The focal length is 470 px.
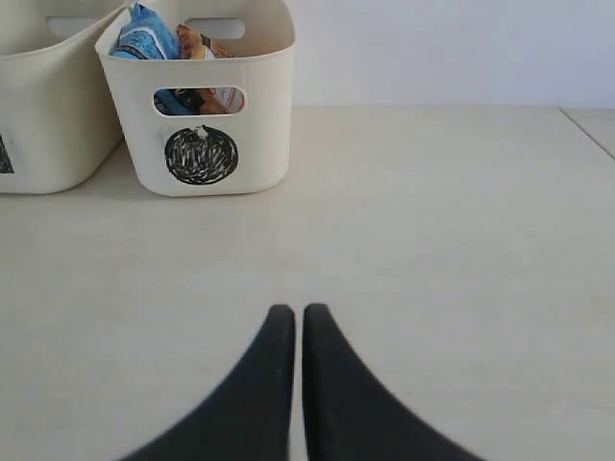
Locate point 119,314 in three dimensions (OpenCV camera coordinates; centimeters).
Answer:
(-13.8, 7.8, 35.4)

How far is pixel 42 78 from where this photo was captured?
0.41m

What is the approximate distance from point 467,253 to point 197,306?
23.1 centimetres

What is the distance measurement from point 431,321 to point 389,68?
0.40 metres

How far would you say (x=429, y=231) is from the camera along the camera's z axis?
1.431ft

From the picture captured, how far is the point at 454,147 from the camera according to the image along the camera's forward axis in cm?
57.2

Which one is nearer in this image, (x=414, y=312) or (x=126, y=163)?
(x=414, y=312)

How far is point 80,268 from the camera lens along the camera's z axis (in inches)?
15.52

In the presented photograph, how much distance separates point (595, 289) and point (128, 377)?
353mm

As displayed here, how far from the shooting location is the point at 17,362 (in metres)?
0.32

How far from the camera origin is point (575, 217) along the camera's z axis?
45.6 cm

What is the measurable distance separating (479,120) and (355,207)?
27.3 centimetres

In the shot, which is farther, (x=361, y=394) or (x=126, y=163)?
(x=126, y=163)

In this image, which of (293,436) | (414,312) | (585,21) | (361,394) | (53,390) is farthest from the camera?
(585,21)

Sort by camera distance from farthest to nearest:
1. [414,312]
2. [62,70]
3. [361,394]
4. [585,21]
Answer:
1. [585,21]
2. [62,70]
3. [414,312]
4. [361,394]

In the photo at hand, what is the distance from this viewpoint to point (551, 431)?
281mm

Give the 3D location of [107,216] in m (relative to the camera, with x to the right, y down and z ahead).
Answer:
(-0.190, 0.006, 0.455)

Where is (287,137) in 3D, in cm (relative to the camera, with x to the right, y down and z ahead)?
(-1.9, -7.4, 48.4)

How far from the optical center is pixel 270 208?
1.531ft

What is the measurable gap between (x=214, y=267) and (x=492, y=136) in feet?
1.29

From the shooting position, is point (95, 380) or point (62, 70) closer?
point (95, 380)

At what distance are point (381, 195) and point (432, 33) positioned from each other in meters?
0.26

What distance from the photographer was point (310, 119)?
0.64 meters
